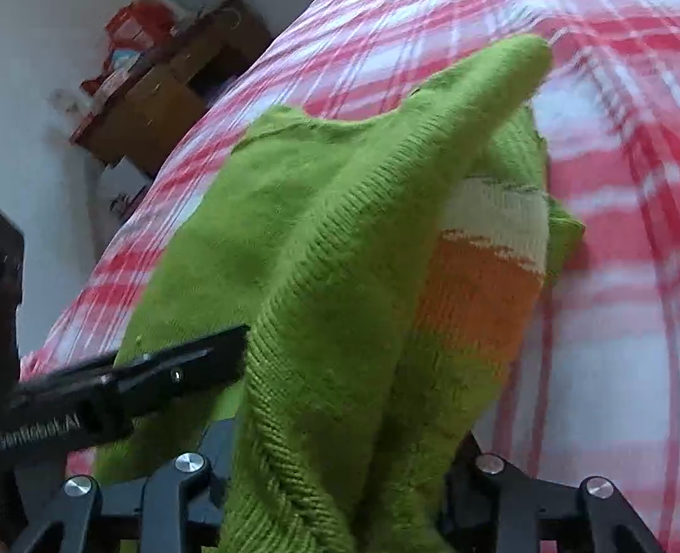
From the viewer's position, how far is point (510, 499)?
65 millimetres

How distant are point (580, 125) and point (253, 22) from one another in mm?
2354

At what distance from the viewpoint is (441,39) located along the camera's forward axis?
32.0cm

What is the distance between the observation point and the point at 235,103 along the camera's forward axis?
532 millimetres

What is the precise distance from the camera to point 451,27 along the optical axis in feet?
1.072

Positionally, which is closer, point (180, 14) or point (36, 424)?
point (36, 424)

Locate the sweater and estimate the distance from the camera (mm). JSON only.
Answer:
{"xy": [350, 260], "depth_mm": 83}

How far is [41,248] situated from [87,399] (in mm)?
1967

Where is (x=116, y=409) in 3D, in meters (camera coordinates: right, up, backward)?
(-0.073, -0.043, -0.105)

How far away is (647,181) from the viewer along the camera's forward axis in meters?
0.126

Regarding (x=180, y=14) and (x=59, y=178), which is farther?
(x=180, y=14)

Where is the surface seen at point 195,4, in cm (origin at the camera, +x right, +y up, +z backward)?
(-91.3, 174.6, -188.7)

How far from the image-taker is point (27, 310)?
1.397 meters

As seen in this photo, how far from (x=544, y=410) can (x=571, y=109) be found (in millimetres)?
170

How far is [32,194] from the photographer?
1434mm

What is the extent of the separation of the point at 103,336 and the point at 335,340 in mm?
327

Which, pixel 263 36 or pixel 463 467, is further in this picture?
pixel 263 36

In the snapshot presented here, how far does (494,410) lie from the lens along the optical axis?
0.120 meters
